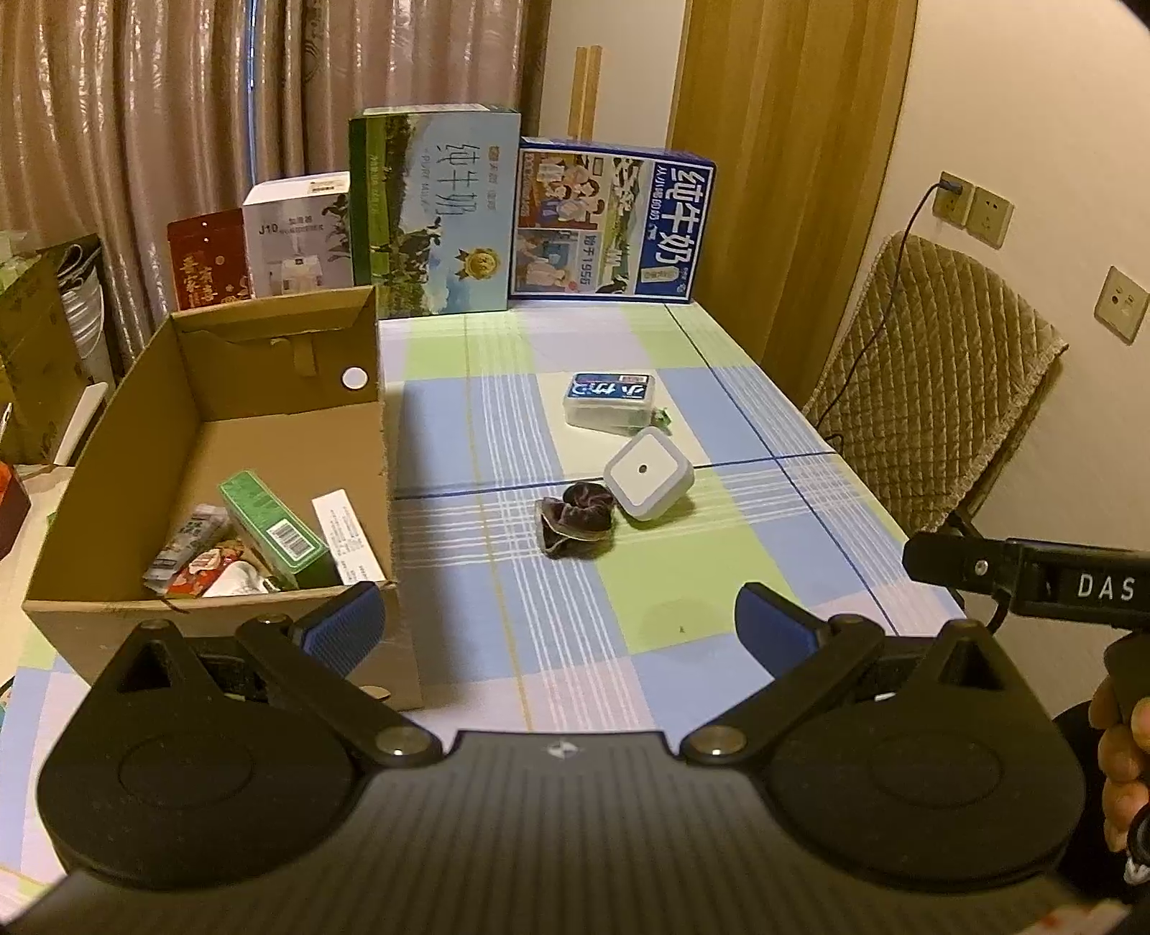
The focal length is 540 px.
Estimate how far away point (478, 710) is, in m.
0.301
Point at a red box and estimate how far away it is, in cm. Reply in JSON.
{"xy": [209, 258], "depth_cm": 53.3}
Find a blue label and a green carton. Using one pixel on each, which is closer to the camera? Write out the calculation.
Blue label: pixel (610, 386), depth ≈ 52.0 cm
Green carton: pixel (277, 529), depth ≈ 31.8 cm
Compare the depths: 31.8 < 52.0
Closer to the camera: green carton
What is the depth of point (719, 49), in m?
0.624
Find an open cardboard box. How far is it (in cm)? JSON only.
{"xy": [215, 446], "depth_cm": 44.9}
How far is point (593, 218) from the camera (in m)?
0.684
